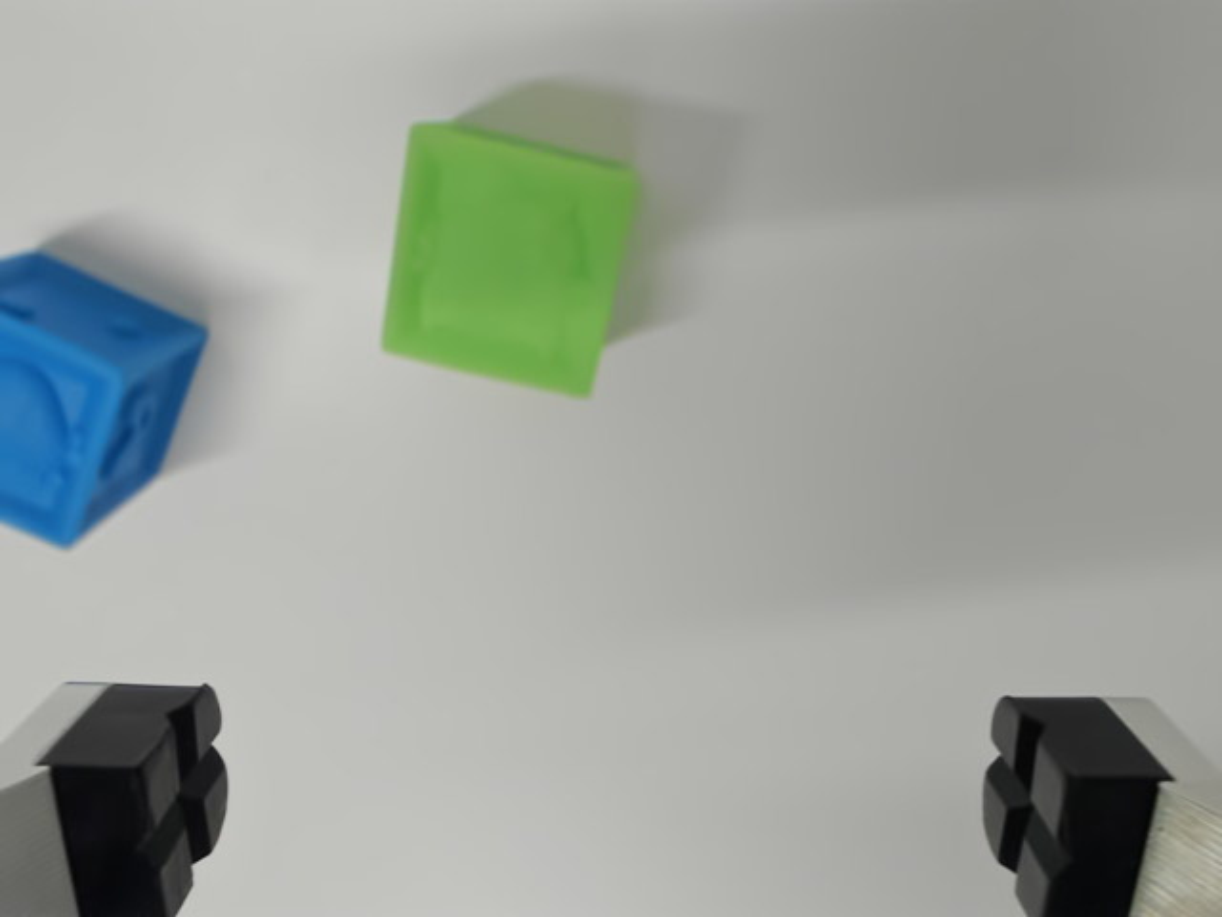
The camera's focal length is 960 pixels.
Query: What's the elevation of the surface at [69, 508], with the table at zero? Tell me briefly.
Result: Measured up from the table, the surface at [69, 508] is at 0.050 m.
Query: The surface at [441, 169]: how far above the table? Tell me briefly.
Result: Measured up from the table, the surface at [441, 169] is at 0.053 m.
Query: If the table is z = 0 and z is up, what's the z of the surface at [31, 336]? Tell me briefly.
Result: The surface at [31, 336] is 0.052 m above the table.
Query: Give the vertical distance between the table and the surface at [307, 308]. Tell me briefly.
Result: The surface at [307, 308] is 0.000 m above the table.
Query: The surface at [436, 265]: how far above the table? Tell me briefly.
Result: The surface at [436, 265] is 0.053 m above the table.
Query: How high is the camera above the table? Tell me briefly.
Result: The camera is 0.286 m above the table.
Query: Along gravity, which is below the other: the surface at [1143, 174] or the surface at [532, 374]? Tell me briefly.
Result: Of the surface at [1143, 174] and the surface at [532, 374], the surface at [1143, 174] is lower.
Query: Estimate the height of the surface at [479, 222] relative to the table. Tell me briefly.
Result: Relative to the table, the height of the surface at [479, 222] is 0.053 m.
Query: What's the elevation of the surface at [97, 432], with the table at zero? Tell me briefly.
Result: The surface at [97, 432] is 0.050 m above the table.
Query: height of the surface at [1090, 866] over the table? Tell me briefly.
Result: Measured up from the table, the surface at [1090, 866] is at 0.211 m.
